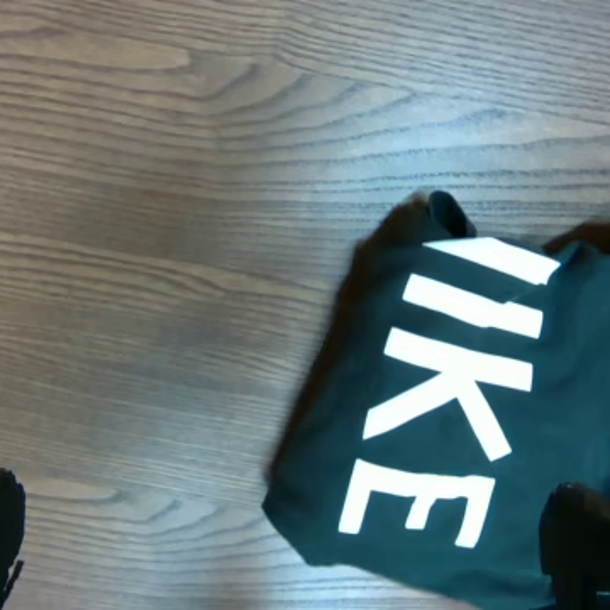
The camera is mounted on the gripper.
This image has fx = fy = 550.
forward end effector travel left to the cloth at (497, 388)	7.1 inches
side shift to align with the cloth	right by 4.6 inches
